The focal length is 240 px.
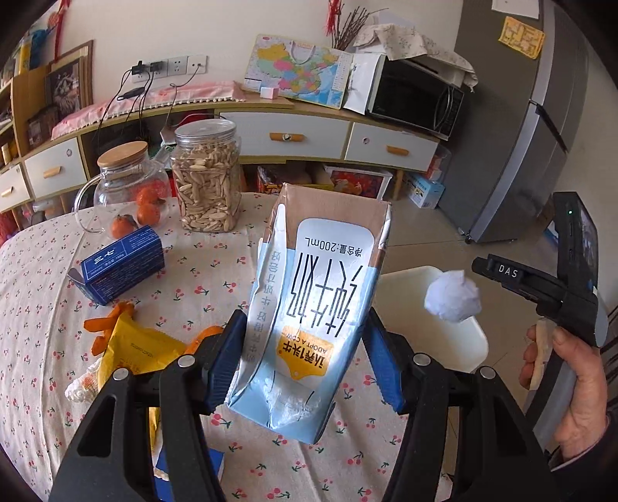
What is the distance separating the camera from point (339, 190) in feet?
3.493

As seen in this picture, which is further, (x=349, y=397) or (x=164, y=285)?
(x=164, y=285)

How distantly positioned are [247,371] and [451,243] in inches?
46.64

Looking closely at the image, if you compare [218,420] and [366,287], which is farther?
[218,420]

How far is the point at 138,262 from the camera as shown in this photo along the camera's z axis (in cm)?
23.0

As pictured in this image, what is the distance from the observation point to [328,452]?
0.160 metres

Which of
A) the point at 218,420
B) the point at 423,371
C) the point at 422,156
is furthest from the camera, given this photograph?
the point at 422,156

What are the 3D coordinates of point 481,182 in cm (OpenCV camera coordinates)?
(86.3, -35.8, 88.6)

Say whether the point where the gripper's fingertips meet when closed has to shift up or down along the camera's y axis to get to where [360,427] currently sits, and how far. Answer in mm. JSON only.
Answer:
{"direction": "down", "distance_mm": 134}

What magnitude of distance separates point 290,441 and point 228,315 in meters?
0.150

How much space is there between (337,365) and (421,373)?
0.037 meters

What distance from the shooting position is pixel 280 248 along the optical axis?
10.3cm

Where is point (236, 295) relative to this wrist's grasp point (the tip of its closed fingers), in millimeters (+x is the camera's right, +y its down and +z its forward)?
(-79, 12, 141)

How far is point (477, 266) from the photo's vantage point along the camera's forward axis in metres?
0.217

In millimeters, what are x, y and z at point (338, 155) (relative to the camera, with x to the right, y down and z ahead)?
(135, -401, 885)

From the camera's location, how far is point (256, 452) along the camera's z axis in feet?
0.501

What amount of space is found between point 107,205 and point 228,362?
331mm

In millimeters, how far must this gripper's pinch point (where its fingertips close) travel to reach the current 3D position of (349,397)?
142

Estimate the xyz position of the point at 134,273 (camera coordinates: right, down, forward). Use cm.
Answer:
(-20.5, 2.1, 23.6)

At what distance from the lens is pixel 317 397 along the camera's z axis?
0.091 metres

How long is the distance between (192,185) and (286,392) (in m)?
0.280

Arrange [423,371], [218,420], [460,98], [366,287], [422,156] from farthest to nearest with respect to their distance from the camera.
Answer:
[422,156] > [460,98] > [218,420] > [366,287] > [423,371]

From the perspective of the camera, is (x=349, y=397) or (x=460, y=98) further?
(x=460, y=98)

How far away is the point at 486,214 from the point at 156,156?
4.162 feet

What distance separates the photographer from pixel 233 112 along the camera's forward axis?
662mm

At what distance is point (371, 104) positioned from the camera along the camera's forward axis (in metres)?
0.711

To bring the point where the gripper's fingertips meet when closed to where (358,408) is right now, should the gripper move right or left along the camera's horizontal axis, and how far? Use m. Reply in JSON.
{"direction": "right", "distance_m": 0.055}
